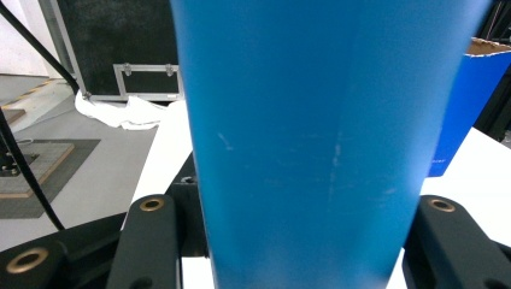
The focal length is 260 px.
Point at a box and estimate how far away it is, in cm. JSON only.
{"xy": [487, 59], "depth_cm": 25.2}
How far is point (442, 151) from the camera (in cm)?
31.5
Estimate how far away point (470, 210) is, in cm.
29.4
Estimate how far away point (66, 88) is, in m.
2.194
